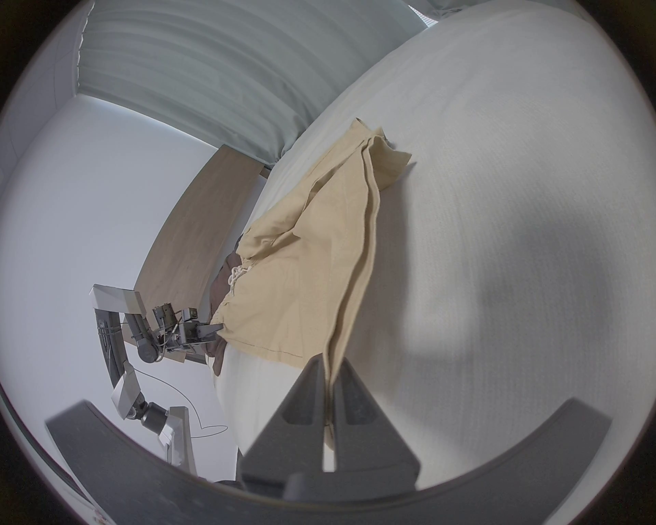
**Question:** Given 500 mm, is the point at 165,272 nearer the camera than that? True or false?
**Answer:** False.

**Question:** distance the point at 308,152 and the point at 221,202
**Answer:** Approximately 81.7 cm.

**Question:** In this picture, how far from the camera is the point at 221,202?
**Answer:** Approximately 106.0 cm.

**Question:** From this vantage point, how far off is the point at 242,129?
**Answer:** Approximately 103.4 cm.

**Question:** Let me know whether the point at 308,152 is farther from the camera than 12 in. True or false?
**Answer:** True.

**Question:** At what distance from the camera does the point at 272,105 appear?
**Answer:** Approximately 87.2 cm.

